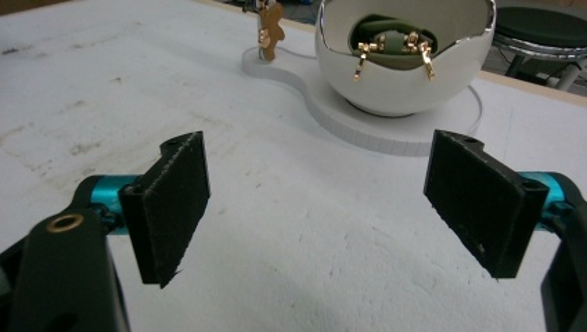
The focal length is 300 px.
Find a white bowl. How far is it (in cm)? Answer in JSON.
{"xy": [393, 93], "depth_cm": 22.0}
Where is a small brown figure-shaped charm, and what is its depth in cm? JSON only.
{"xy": [272, 33], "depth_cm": 30.9}
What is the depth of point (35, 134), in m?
0.251
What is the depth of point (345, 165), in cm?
23.3
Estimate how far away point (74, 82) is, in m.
0.315
